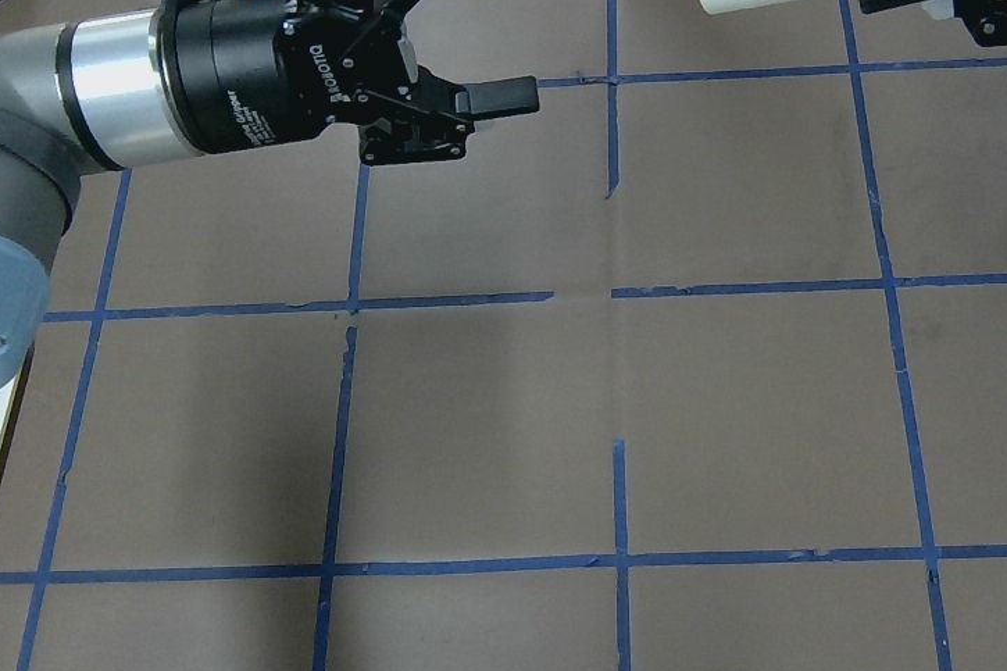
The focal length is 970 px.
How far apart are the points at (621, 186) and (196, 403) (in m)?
0.435
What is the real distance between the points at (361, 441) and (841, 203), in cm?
48.6
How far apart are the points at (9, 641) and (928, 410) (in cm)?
78.1
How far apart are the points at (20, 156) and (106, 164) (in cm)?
4.7
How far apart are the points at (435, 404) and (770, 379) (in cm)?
29.3
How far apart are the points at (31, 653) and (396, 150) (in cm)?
55.2
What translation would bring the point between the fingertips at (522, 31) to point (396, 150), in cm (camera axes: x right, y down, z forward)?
-7.4, 5.3, 4.7
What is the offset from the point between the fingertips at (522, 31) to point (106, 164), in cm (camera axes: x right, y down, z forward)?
-20.8, 7.0, -1.0
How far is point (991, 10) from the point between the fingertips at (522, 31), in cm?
22.2
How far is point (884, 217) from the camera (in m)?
0.902
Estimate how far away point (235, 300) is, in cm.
90.3
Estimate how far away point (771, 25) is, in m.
0.996
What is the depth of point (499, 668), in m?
0.756
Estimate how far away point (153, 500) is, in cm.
82.9
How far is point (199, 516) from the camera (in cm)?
82.0
